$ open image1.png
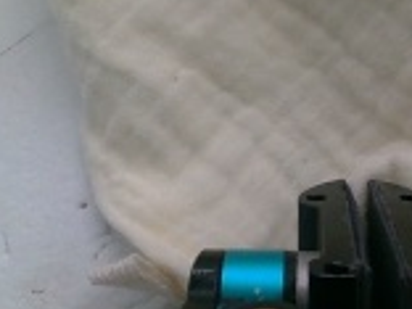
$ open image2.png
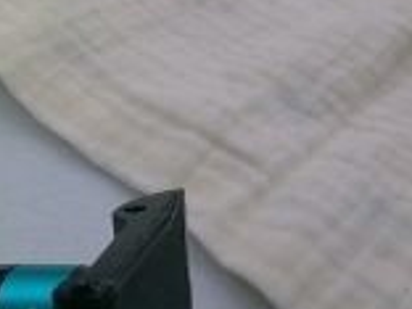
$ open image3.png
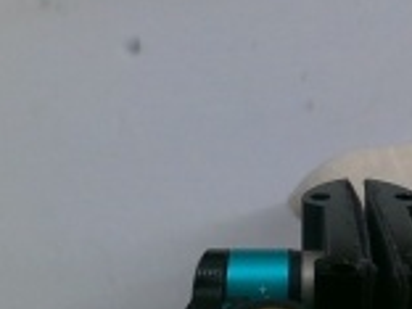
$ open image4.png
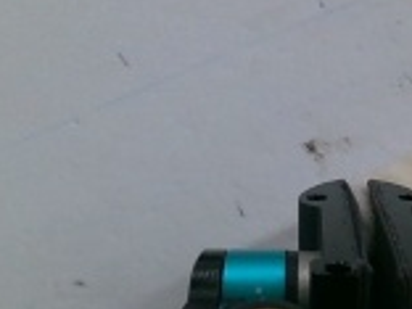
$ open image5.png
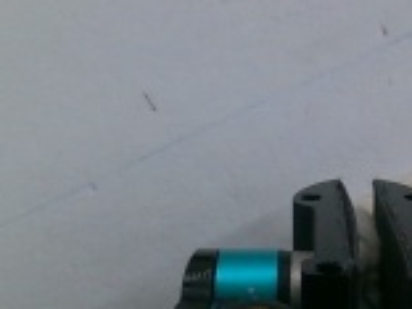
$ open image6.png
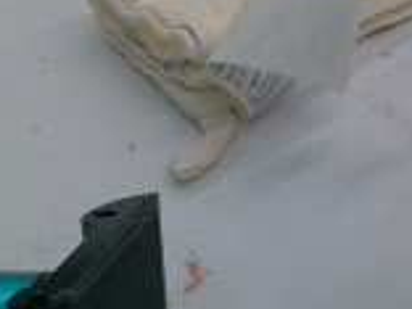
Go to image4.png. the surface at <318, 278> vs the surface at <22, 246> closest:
The surface at <318, 278>.
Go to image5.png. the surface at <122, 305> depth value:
10.6 centimeters.
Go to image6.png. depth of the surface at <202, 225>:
17.1 centimeters.
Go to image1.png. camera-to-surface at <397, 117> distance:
10.3 centimeters.
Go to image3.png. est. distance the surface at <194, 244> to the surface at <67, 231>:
3.2 centimeters.
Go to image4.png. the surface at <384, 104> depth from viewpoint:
15.9 centimeters.
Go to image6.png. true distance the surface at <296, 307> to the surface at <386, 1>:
13.7 centimeters.
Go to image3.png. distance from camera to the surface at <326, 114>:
17.4 centimeters.
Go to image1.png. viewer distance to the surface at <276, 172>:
10.9 centimeters.
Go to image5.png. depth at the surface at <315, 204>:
9.1 centimeters.
